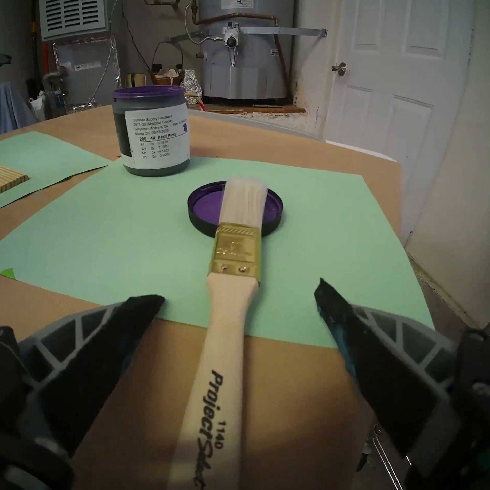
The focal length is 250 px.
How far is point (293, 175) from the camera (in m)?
0.26
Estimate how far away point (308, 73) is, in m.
1.53
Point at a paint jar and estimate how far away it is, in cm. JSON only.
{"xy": [149, 114], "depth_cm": 21.3}
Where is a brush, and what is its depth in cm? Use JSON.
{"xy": [207, 455], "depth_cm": 6.7}
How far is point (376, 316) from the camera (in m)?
0.08
